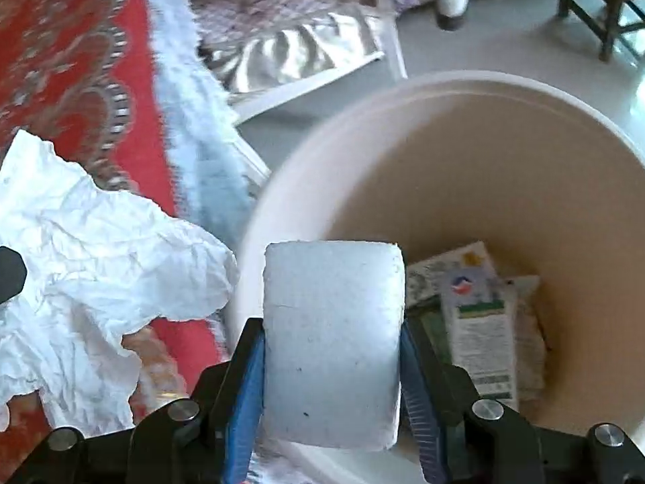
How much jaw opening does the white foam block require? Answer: ~3.5 cm
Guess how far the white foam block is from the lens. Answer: ~10.4 cm
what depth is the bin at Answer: ~27.9 cm
